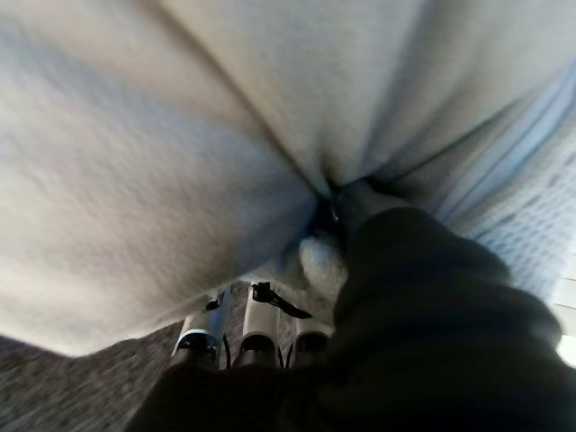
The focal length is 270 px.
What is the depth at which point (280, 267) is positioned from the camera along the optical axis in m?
0.096

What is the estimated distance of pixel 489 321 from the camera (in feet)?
0.145

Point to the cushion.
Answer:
(180, 161)
